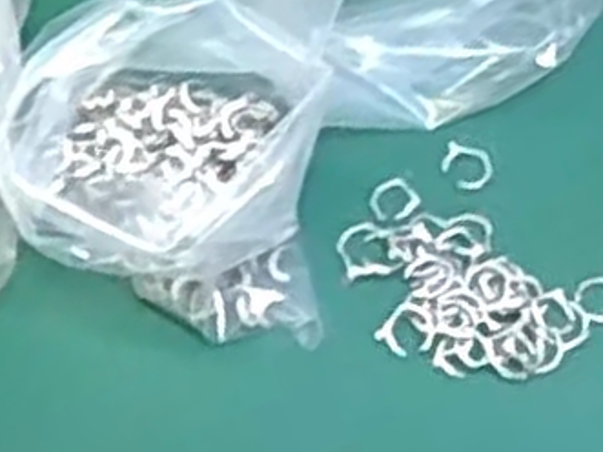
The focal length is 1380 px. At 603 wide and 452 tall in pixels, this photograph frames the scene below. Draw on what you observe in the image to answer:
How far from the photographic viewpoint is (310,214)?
488mm

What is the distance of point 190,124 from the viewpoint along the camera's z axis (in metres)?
0.457

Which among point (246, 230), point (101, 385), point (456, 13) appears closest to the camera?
point (246, 230)

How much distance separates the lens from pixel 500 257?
46.8cm

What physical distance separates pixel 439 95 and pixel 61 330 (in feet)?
0.535

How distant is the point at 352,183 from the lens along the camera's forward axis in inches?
19.49

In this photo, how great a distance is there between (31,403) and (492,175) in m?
0.180

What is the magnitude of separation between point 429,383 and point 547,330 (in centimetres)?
4.4

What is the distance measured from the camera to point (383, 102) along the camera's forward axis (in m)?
0.508

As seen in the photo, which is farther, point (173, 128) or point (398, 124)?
point (398, 124)

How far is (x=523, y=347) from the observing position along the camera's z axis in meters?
0.456

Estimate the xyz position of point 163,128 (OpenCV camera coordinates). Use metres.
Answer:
(-0.046, -0.032, 0.454)

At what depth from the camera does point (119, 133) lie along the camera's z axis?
0.460 meters

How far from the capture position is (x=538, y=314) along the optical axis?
0.464m

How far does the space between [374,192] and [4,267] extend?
0.133 meters

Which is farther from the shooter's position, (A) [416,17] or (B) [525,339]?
(A) [416,17]

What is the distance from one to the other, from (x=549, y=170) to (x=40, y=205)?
184 millimetres

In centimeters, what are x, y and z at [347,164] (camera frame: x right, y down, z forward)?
(1.7, -2.2, 49.9)

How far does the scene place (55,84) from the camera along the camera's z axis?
1.441 feet

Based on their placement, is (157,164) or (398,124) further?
(398,124)

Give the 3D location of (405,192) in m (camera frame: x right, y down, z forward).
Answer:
(0.037, -0.012, 0.491)

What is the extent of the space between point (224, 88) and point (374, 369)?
0.112m

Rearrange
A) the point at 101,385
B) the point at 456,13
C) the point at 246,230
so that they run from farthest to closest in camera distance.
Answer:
the point at 456,13
the point at 101,385
the point at 246,230
